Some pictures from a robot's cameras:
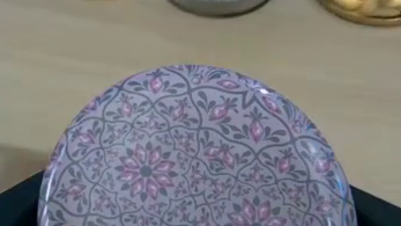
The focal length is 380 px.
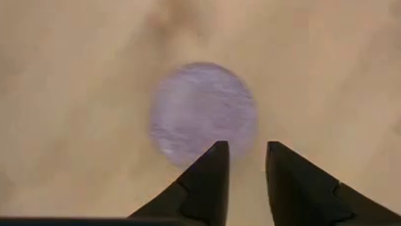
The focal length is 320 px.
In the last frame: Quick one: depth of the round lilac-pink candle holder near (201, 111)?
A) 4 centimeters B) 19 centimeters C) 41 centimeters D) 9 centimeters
B)
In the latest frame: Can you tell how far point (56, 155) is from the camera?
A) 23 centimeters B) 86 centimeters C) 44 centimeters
A)
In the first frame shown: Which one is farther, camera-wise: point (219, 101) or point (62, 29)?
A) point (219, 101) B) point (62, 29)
B)
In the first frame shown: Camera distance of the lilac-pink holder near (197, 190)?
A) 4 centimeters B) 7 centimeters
B)
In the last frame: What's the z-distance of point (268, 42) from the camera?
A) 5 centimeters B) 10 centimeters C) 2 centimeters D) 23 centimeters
D)
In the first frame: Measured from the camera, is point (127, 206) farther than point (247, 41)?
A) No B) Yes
A)
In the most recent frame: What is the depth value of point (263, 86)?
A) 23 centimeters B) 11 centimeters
A)
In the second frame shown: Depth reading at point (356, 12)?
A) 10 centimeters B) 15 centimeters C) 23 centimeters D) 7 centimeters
C)
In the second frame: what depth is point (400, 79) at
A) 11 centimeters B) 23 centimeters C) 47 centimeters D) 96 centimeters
B)
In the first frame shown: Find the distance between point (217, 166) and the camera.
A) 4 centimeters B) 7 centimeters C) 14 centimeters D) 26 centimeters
B)
